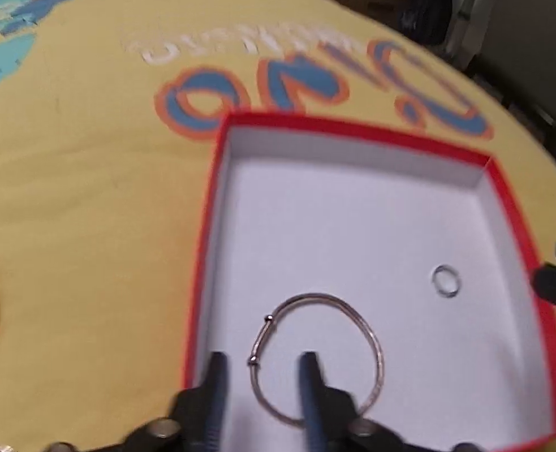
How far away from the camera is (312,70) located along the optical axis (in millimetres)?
330

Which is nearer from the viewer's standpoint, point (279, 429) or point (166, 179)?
point (279, 429)

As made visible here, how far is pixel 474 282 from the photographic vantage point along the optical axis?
203mm

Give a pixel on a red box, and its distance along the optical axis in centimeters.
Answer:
(551,336), 15.2 centimeters

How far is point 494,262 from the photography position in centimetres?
21.6

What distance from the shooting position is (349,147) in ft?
0.779

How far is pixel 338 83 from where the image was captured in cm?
31.7

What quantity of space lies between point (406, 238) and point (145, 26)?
0.454m

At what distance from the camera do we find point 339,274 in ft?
0.639

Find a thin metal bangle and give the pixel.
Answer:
(373, 343)

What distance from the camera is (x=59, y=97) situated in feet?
0.913

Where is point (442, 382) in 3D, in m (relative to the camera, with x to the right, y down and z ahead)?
(0.091, 0.083, 0.161)

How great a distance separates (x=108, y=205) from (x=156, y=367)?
0.108 m

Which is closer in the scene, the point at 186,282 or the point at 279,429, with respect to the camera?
the point at 279,429

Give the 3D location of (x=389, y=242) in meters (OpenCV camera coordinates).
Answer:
(0.071, 0.010, 0.213)

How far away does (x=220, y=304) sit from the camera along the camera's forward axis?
174 millimetres

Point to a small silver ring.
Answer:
(445, 281)

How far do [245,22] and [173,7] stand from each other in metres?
0.168

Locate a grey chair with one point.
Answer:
[551,31]

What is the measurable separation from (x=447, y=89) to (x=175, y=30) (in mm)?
358

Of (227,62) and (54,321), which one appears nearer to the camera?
(54,321)
